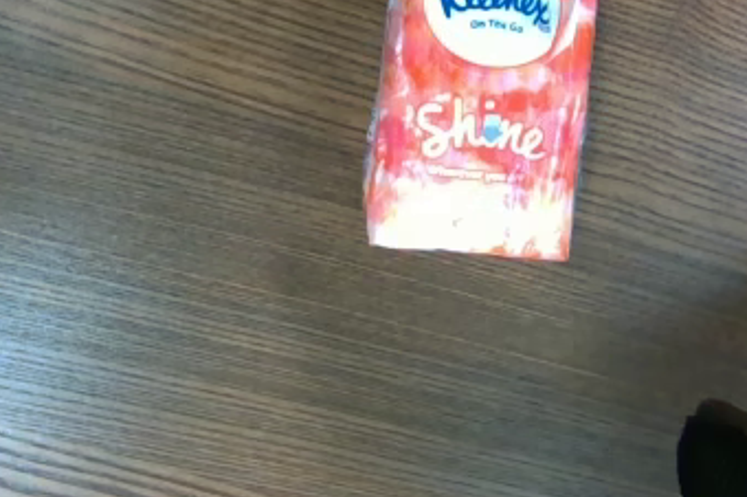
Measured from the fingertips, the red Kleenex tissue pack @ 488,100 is 4.1 inches away.
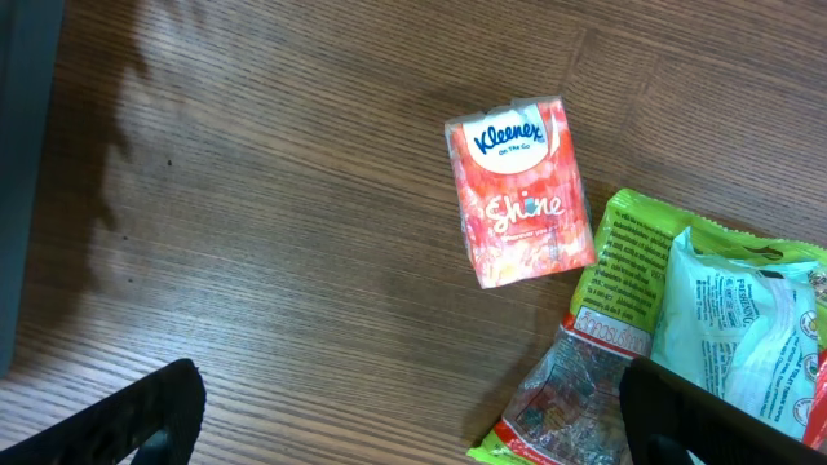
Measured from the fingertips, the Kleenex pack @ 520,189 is 4.2 inches away.
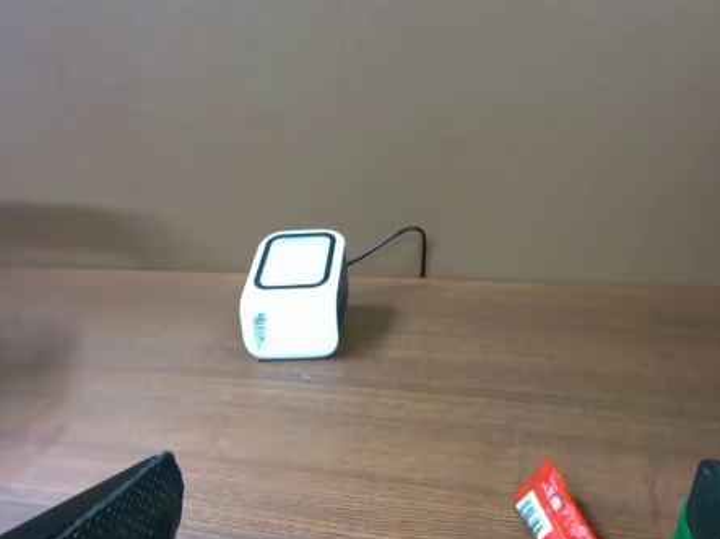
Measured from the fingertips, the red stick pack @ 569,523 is 8.9 inches away.
